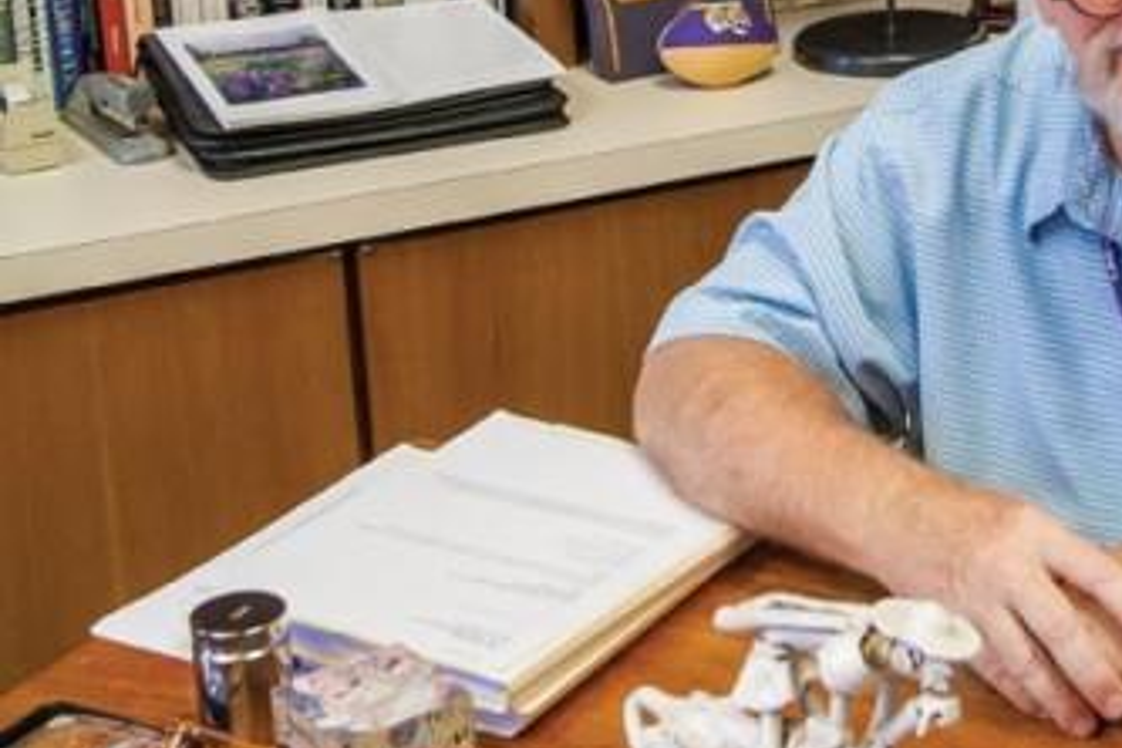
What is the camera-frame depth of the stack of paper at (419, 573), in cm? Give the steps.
Edge pixels: (95, 634), (734, 541)
Actual size across the view ≈ 37.2 cm
Size in the image = √((734 - 95)² + (634 - 541)²) = 646 px
Focal length ≈ 2590 px
Distance from the camera = focal length · actual size / size in the image = 2590 · 37.2 / 646 = 149.1 cm
